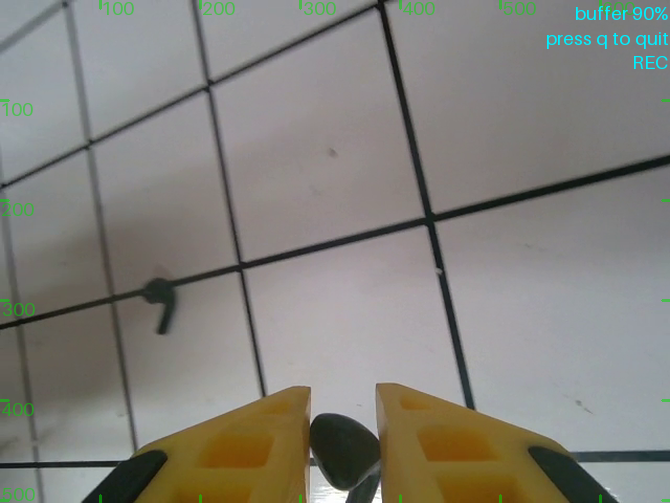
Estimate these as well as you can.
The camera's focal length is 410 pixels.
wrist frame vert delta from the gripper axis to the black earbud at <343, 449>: 0.4 inches down
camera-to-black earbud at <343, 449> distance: 3.7 inches
